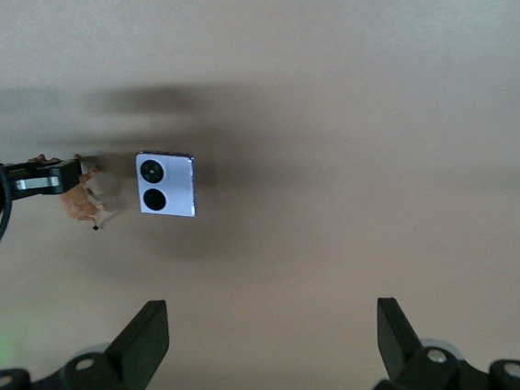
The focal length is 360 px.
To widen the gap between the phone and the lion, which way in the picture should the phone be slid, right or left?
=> right
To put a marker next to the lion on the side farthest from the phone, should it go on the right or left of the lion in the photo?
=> left
